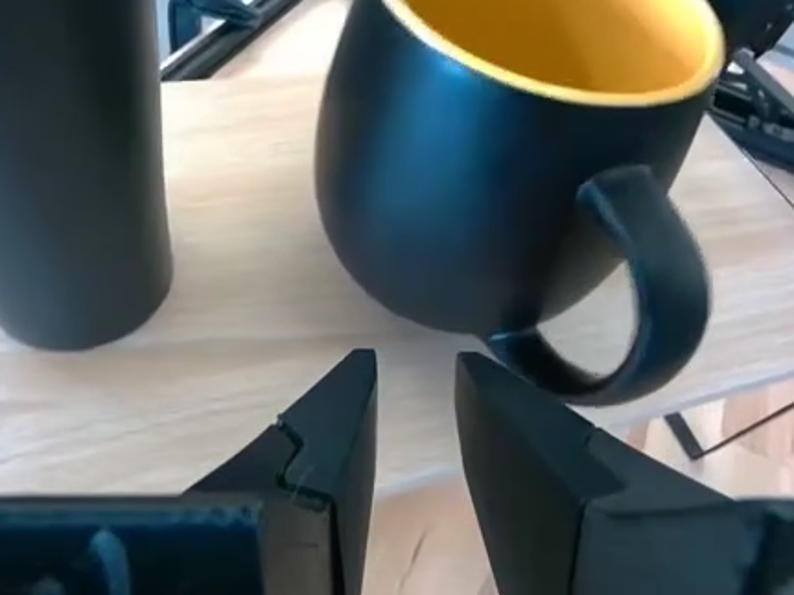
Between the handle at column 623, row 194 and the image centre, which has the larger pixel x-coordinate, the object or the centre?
The object
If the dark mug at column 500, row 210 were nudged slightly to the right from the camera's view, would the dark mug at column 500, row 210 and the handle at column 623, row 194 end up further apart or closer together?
Closer together
